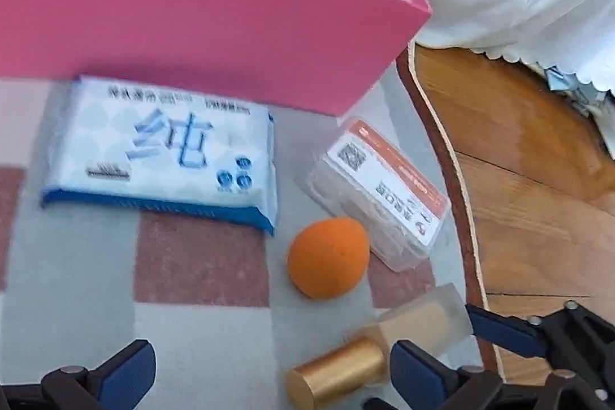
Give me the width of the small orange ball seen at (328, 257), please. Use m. Around 0.041m, I'd say.
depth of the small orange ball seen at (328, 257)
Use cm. Looks like 20.1cm.
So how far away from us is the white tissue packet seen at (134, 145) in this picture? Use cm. Depth: 20.0cm.
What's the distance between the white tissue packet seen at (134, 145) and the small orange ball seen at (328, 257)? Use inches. Straight line: 4.4in.
